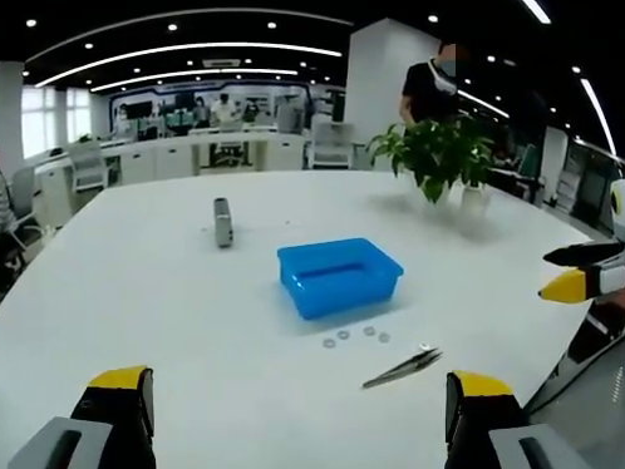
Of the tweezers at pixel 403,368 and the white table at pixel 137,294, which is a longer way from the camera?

white table

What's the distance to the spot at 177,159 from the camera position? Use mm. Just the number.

2320

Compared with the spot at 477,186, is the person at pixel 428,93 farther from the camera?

yep

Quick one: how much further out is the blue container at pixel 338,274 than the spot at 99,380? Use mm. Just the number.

391

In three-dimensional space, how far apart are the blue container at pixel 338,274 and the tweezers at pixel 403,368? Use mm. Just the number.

210

